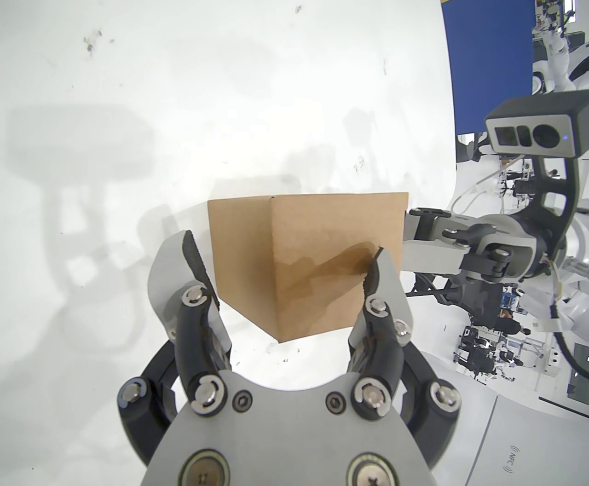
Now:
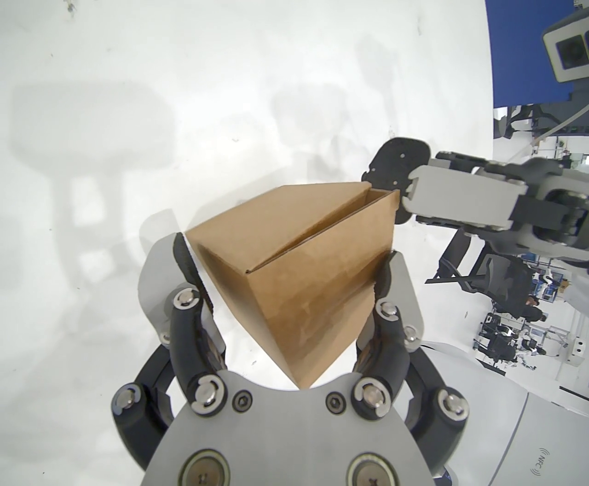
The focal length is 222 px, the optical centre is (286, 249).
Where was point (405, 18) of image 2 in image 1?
[371, 61]
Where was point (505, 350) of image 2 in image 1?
[484, 362]
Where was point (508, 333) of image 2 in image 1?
[486, 345]
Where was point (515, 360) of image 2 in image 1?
[494, 372]
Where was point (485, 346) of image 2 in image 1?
[464, 359]
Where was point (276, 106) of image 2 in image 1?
[260, 135]
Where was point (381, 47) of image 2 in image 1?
[350, 86]
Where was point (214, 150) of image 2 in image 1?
[206, 170]
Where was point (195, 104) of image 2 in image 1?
[192, 132]
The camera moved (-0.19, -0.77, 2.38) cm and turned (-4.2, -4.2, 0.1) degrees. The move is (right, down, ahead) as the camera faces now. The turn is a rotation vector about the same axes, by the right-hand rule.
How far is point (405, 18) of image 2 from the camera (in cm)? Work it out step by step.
Same point in image 1: (371, 61)
Lens distortion: too large to triangulate
Estimated depth ≈ 21.4 cm
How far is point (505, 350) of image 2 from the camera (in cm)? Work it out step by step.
Same point in image 1: (484, 362)
Lens distortion: too large to triangulate
Estimated depth ≈ 485.9 cm
